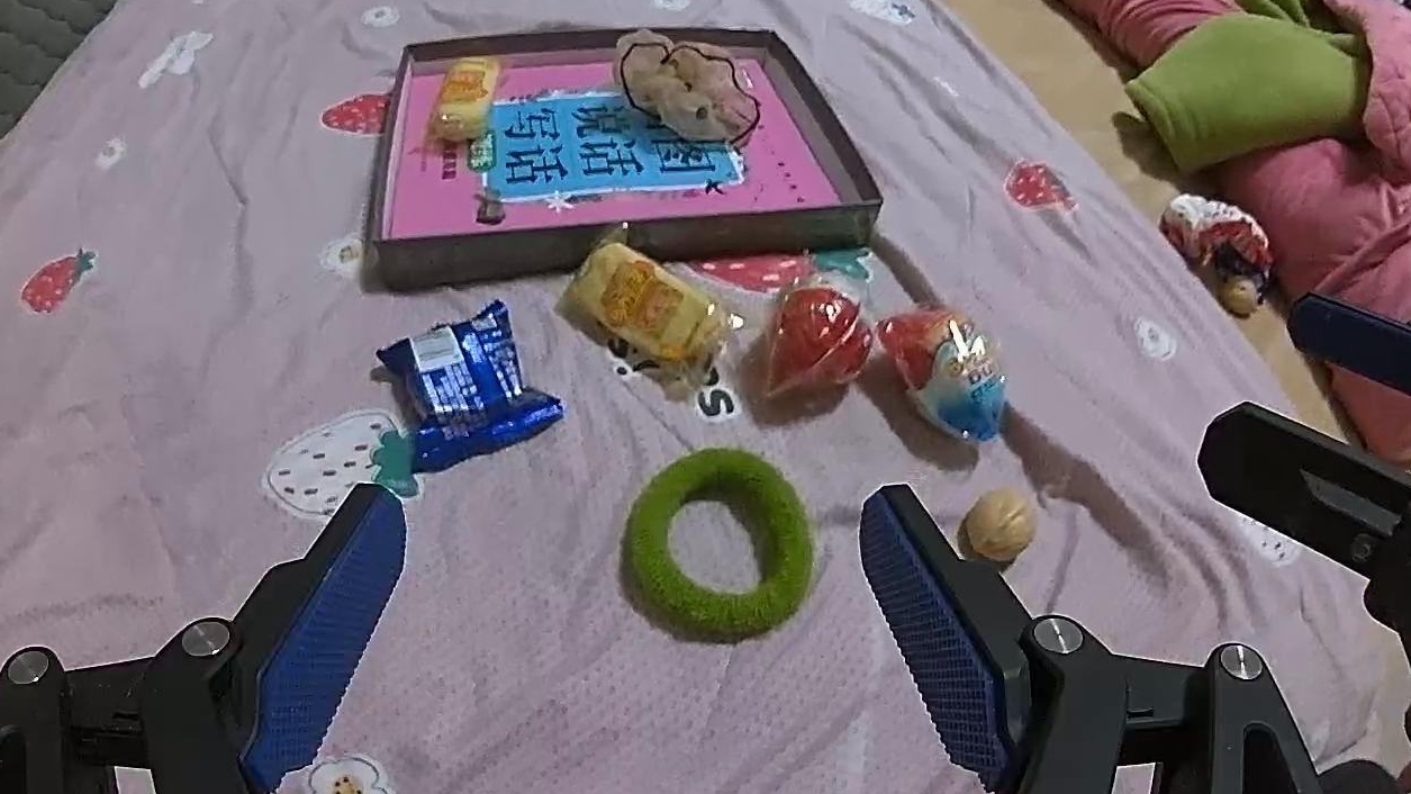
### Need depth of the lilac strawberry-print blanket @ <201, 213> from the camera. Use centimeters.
39.8 cm.

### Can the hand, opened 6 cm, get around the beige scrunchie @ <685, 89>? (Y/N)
N.

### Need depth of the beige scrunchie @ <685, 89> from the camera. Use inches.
18.1 in.

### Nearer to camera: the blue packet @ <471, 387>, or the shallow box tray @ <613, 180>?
The blue packet.

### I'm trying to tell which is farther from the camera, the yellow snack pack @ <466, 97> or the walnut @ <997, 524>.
The yellow snack pack.

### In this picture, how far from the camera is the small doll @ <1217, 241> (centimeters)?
41.9 cm.

